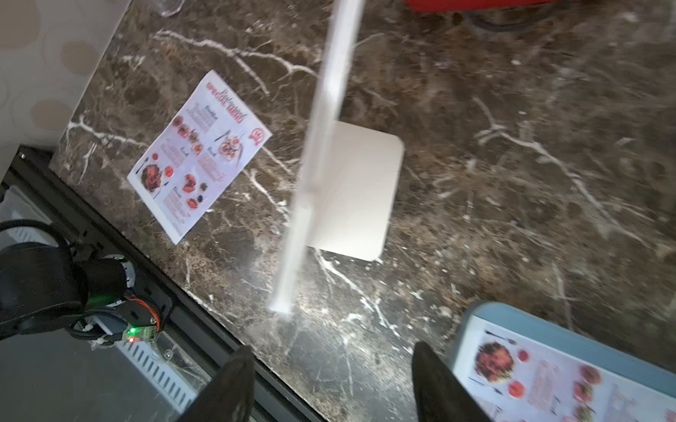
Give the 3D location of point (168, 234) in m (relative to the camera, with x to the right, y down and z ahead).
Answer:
(-0.254, 0.032, 0.383)

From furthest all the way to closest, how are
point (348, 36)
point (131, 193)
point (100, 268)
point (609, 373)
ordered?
point (131, 193) > point (100, 268) > point (609, 373) > point (348, 36)

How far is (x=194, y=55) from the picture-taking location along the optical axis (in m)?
0.392

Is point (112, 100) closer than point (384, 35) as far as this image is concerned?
No

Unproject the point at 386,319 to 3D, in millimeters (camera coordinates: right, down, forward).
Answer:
(58, 123, 317)

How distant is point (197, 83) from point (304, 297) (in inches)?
13.28

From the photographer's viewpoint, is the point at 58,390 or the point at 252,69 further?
the point at 58,390

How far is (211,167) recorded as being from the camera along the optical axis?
0.376 metres

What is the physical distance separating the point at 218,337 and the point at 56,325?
0.177 metres

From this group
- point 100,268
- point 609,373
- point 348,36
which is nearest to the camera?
point 348,36

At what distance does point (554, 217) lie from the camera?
11.43 inches

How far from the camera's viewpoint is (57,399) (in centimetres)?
40.1

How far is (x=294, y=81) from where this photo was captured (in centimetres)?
35.8

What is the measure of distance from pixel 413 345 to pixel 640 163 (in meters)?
0.301

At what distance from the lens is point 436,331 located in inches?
12.04

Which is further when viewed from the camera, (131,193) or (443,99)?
(131,193)

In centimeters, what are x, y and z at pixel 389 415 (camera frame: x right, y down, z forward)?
(6.0, 22.7, 31.0)

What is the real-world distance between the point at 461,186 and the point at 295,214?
25.1 centimetres

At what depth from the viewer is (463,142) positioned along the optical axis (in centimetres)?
31.3

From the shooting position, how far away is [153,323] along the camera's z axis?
1.184ft

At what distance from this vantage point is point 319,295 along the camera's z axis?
0.334 meters

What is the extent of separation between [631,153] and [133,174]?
64.1 centimetres

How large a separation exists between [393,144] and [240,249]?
24.4cm
